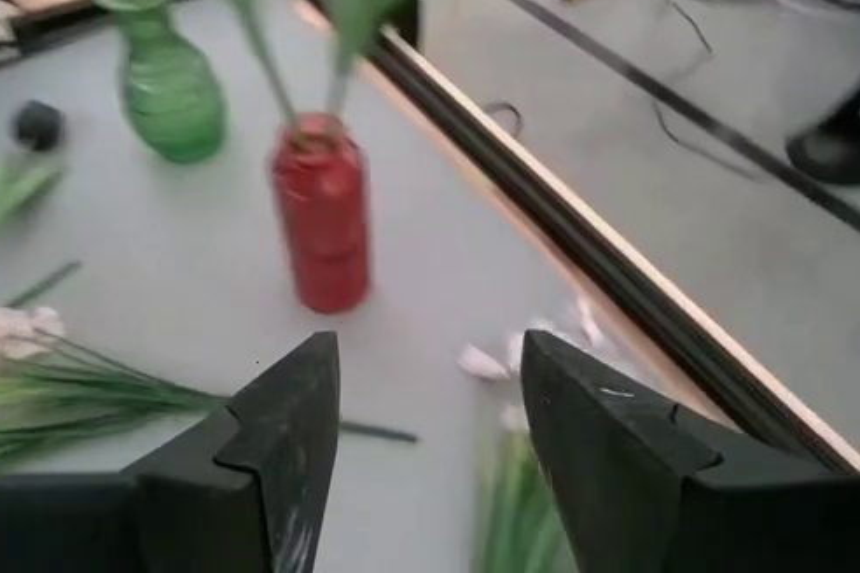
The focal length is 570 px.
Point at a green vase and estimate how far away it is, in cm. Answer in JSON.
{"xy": [173, 103], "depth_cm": 41.2}
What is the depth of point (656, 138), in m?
1.736
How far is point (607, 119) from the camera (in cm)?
179.5
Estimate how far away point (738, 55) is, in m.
1.989
